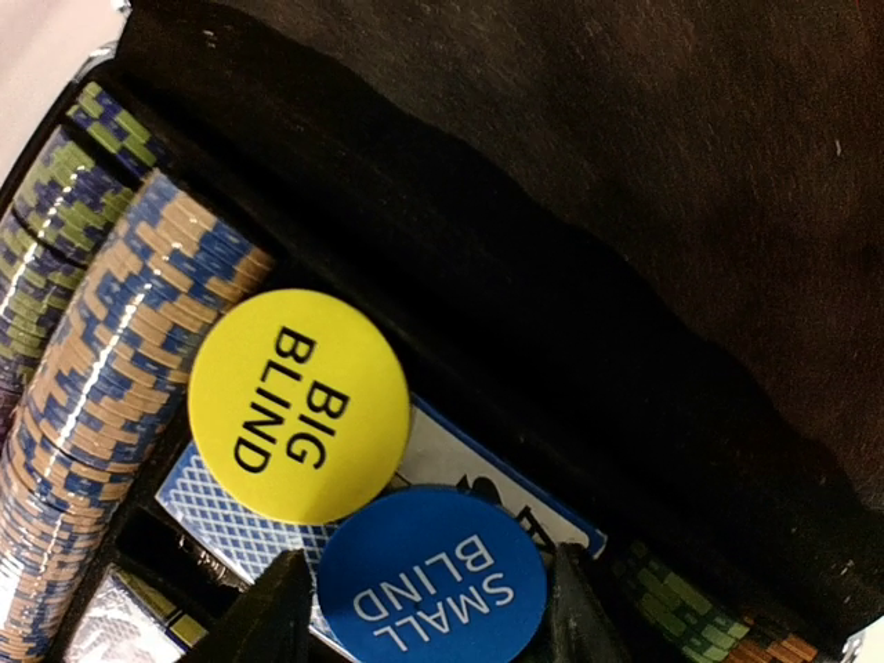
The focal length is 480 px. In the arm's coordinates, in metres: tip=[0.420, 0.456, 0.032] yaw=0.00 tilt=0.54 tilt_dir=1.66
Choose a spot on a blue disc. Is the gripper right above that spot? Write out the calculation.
Blue disc: pixel (431, 579)
Where the gripper would land: (429, 574)
Gap right in the image ≈ 0.000 m
Gap up in the image ≈ 0.001 m
Image right, in the arm's axes = (cos(yaw), sin(yaw)) = (cos(0.00), sin(0.00)) = (1.000, 0.000)
Image up, in the arm's axes = (-sin(yaw), cos(yaw)) = (0.000, 1.000)
Move = gap right × image right + gap up × image up = 0.000 × (1.000, 0.000) + 0.001 × (0.000, 1.000) = (0.000, 0.001) m
Target = tip + move = (0.420, 0.456) + (0.000, 0.001) = (0.420, 0.457) m
Distance to move = √(0.000² + 0.001²) = 0.001 m
Lined up (within 0.02 m)? 0.001 < 0.02, so yes
